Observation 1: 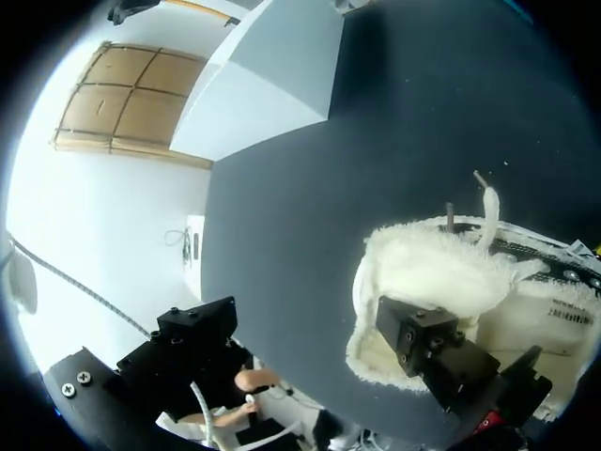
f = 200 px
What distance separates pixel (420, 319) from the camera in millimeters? 65 mm
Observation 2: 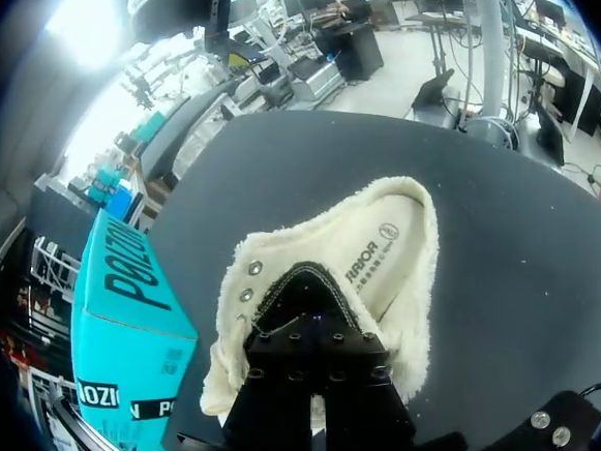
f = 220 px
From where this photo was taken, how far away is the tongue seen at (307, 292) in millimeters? 123 mm
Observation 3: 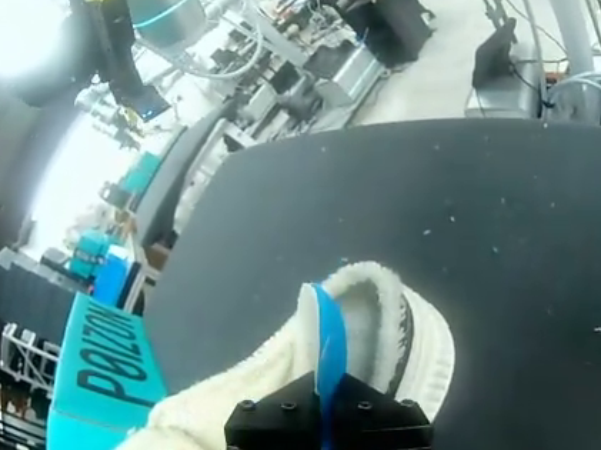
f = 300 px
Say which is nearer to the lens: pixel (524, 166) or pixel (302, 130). pixel (524, 166)
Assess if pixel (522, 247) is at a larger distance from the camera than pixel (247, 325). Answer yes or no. no
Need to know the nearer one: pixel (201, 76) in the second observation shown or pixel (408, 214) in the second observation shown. pixel (408, 214) in the second observation shown
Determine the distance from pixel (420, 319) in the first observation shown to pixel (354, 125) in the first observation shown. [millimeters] 194 mm
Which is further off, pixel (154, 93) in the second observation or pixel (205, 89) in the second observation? pixel (205, 89) in the second observation
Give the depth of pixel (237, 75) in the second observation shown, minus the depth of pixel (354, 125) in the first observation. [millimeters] 2690 mm
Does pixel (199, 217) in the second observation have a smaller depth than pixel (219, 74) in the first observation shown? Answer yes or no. no
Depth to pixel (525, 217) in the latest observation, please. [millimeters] 135 mm
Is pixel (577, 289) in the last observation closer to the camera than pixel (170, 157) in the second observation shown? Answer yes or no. yes
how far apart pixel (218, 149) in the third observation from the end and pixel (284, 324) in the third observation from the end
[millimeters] 355 mm
